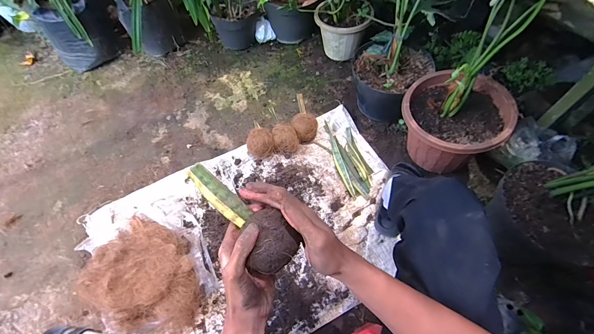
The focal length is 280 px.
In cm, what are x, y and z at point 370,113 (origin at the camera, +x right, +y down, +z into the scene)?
(27.7, -20.1, 107.4)

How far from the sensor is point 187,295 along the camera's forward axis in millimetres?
734

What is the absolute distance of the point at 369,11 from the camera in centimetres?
114.1

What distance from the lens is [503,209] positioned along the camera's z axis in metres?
0.699

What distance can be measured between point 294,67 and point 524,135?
0.889 m

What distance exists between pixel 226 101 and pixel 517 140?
1.035m

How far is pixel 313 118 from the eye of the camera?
3.352 ft

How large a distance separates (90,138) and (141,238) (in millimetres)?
545

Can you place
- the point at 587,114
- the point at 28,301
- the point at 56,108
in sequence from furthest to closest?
the point at 56,108 → the point at 587,114 → the point at 28,301

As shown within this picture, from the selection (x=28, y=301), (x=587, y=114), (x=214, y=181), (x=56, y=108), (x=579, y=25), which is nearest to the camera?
(x=214, y=181)

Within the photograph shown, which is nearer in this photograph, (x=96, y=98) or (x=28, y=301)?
(x=28, y=301)

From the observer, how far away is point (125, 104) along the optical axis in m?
1.173

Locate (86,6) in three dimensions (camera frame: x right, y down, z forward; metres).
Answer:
(-0.849, -0.648, 1.145)

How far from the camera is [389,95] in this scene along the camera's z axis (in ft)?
3.001

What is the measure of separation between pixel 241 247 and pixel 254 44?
49.02 inches

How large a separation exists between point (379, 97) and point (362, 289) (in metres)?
0.736

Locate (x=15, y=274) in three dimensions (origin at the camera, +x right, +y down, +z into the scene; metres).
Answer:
(-0.816, 0.310, 0.824)

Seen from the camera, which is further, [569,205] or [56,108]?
[56,108]

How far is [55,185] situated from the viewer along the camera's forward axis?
0.989m

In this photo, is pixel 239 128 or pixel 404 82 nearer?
pixel 404 82

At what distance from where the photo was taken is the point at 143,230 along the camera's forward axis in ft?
2.710

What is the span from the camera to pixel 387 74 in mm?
983

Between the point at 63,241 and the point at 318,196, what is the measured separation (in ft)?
2.628
